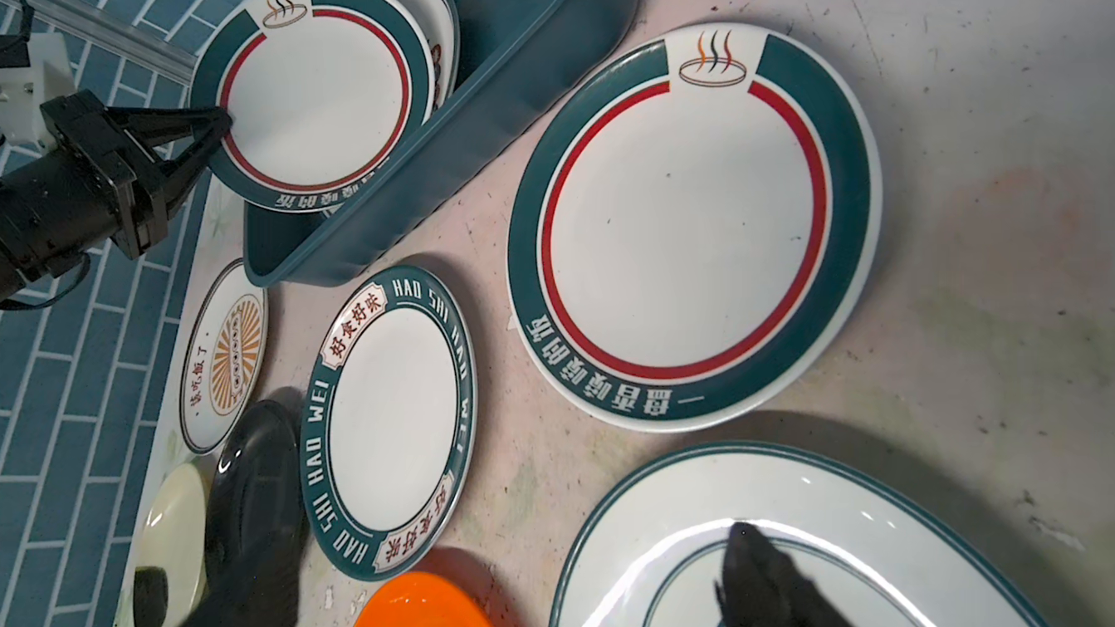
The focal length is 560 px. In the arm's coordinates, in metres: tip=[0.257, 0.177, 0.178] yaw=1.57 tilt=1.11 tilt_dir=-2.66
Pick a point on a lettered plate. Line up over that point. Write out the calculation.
Lettered plate: at (388, 406)
Where the gripper would land: (801, 535)
Gap right in the picture: about -0.257 m
Gap up in the picture: about 0.075 m
Picture right, in the arm's axes = (cos(yaw), sin(yaw)) = (cos(1.57), sin(1.57)) = (0.001, 1.000)
Picture up, in the arm's axes = (-sin(yaw), cos(yaw)) = (-1.000, 0.001)
Move = gap right * picture right + gap up * picture up = -0.257 * (0.001, 1.000) + 0.075 * (-1.000, 0.001) = (-0.075, -0.257) m
Goal = tip + move = (0.257, 0.177) + (-0.075, -0.257) = (0.182, -0.080) m
Length of the move = sqrt((-0.075)^2 + (-0.257)^2) = 0.268 m
Already lined up (within 0.02 m)? 0.268 >= 0.02, so no
